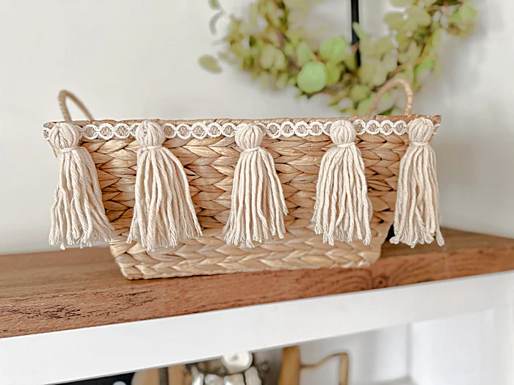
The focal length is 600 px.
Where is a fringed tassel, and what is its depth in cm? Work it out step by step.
Location: (161, 193)
Opposite edges: (149, 120), (168, 246)
Apparent size = sqrt((168 - 149)^2 + (246 - 120)^2) = 127 px
Physical size: about 9.8 cm
Depth = focal length * physical size / apparent size = 600 * 9.8 / 127 = 46.3 cm
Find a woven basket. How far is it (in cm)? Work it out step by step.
Location: (218, 177)
Opposite edges: (103, 195), (394, 186)
Apparent size = sqrt((394 - 103)^2 + (195 - 186)^2) = 291 px
Physical size: about 23.9 cm
Depth = focal length * physical size / apparent size = 600 * 23.9 / 291 = 49.3 cm
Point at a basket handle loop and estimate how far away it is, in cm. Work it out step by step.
Location: (390, 87)
Opposite edges: (371, 103), (412, 89)
Apparent size = sqrt((412 - 371)^2 + (103 - 89)^2) = 43 px
Physical size: about 4.0 cm
Depth = focal length * physical size / apparent size = 600 * 4.0 / 43 = 55.8 cm
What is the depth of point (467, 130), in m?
0.697
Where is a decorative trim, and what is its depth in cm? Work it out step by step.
Location: (231, 130)
Opposite edges: (43, 130), (437, 125)
Apparent size = sqrt((437 - 43)^2 + (130 - 125)^2) = 394 px
Physical size: about 30.9 cm
Depth = focal length * physical size / apparent size = 600 * 30.9 / 394 = 47.1 cm
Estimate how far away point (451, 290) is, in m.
0.589
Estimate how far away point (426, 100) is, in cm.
76.6
